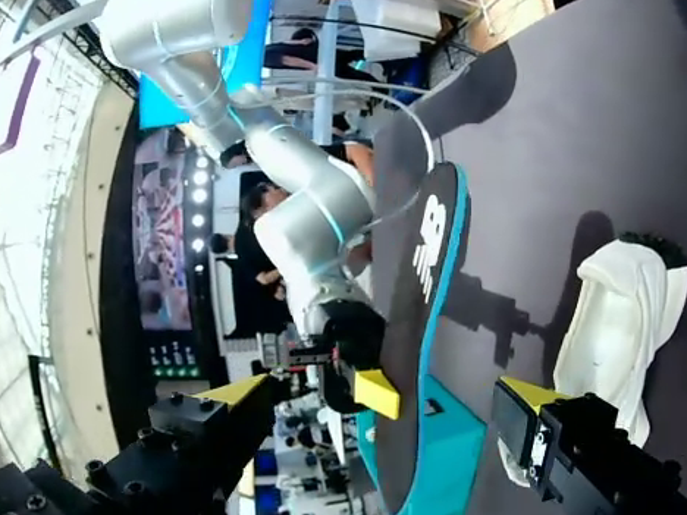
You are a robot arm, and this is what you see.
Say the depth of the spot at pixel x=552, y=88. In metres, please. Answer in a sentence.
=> It's roughly 0.284 m from the lens.
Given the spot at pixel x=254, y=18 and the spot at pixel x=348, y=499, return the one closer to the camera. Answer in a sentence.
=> Pretty sure it's the spot at pixel x=254, y=18.
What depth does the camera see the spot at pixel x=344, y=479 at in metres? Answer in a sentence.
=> That's 4.486 m.
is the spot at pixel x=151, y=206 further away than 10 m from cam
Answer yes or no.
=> No.
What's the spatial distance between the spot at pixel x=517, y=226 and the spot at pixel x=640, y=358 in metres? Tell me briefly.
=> Somewhere around 0.276 m.
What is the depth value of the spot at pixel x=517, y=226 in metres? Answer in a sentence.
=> I'd say 0.385 m.
